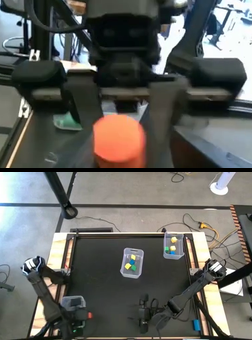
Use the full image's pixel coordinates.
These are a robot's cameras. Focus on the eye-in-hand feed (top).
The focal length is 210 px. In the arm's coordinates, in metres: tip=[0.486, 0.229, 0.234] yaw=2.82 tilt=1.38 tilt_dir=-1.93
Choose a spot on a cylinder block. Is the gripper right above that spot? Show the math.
Cylinder block: pixel (119, 149)
Where the gripper would land: (136, 142)
Error right in the picture: about -0.008 m
Error up in the picture: about -0.004 m
Picture right, in the arm's axes = (cos(yaw), sin(yaw)) = (cos(2.82), sin(2.82)) = (-0.949, 0.316)
Picture up, in the arm's axes = (-sin(yaw), cos(yaw)) = (-0.316, -0.949)
Move = error right * picture right + error up * picture up = -0.008 * (-0.949, 0.316) + (-0.004) * (-0.316, -0.949) = (0.009, 0.001) m
Target = tip + move = (0.486, 0.229) + (0.009, 0.001) = (0.495, 0.230) m
Distance to move = sqrt(0.009^2 + 0.001^2) = 0.009 m
Lined up (within 0.02 m)? 0.009 < 0.02, so yes
